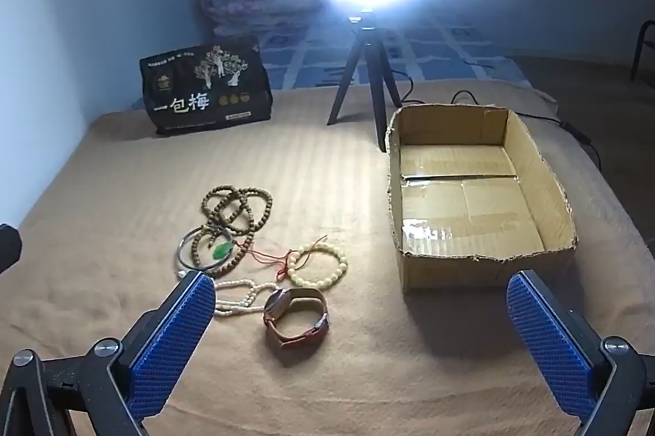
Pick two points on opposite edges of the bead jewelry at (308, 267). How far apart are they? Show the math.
Actual size ≈ 6.3 cm
Endpoints: (286, 273), (346, 259)
Size in the image = √((346 - 286)² + (273 - 259)²) = 62 px
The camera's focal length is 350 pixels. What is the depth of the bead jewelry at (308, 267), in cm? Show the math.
Distance from the camera = focal length · actual size / size in the image = 350 · 6.3 / 62 = 35.6 cm
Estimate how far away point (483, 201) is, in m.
0.395
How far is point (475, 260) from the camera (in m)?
0.260
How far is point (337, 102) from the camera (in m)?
0.559
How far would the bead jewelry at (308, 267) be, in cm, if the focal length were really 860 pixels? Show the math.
Distance from the camera = focal length · actual size / size in the image = 860 · 6.3 / 62 = 87.4 cm
